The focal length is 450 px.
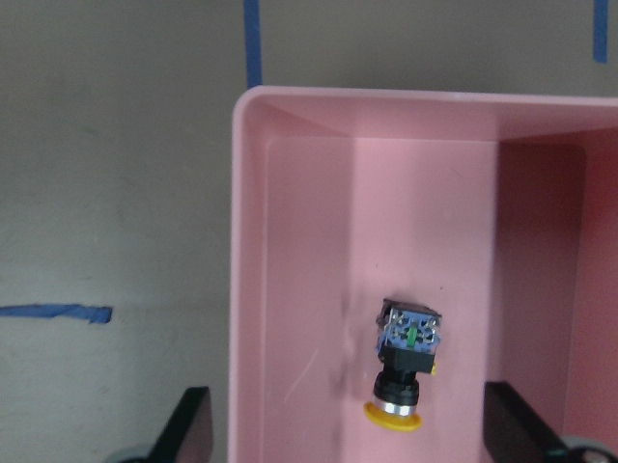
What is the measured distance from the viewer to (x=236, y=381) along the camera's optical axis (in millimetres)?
206

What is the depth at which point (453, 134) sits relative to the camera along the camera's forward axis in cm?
27.9

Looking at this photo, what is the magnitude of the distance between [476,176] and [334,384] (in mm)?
171

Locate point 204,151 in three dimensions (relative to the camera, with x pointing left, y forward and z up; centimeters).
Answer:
(6.9, 29.3, 5.3)

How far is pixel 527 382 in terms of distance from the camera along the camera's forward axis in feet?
1.03

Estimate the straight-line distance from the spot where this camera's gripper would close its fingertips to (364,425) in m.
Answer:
0.17

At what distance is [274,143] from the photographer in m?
0.29

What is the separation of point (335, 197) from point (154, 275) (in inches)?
5.18

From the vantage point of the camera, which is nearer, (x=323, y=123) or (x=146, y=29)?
(x=323, y=123)

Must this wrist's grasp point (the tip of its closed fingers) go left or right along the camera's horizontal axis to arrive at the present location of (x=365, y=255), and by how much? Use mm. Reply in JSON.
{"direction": "right", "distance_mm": 25}

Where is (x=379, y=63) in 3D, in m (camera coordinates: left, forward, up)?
(-0.046, 0.293, 0.111)

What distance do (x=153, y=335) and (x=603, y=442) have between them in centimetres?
30.1

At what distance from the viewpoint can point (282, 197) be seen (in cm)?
29.4

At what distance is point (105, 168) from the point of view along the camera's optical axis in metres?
0.29

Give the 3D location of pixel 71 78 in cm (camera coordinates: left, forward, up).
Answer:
(15.2, 28.6, 9.9)

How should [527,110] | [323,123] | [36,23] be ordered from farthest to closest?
[36,23] > [323,123] > [527,110]

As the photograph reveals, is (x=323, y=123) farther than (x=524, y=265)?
No

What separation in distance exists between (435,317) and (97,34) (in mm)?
280

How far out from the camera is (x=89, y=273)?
29.8 cm

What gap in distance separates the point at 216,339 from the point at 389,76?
0.21 m

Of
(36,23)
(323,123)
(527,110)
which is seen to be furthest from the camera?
(36,23)

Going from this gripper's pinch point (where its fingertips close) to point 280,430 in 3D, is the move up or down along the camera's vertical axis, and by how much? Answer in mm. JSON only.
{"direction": "down", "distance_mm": 77}

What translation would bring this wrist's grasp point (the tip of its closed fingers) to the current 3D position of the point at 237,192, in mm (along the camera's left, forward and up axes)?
(44, 37, 76)

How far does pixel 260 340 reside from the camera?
0.977 feet

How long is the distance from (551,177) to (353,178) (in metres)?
0.14

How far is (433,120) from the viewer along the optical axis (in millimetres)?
240
